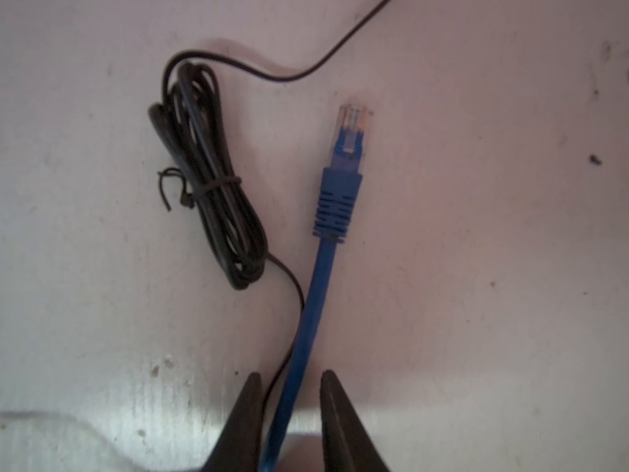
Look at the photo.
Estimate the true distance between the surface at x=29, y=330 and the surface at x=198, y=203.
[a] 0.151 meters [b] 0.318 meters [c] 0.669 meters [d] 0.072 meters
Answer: d
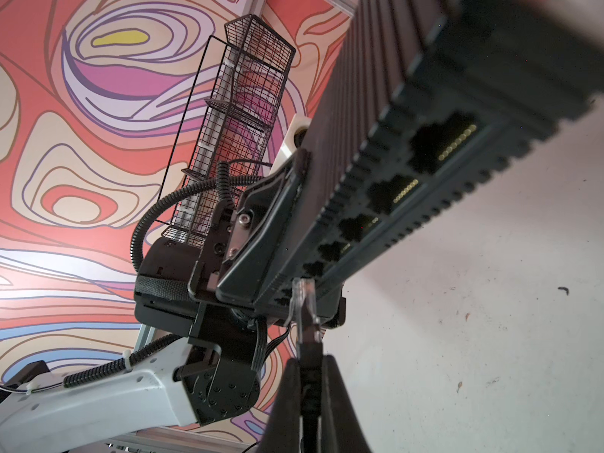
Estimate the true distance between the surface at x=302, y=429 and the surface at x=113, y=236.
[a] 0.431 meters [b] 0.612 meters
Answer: b
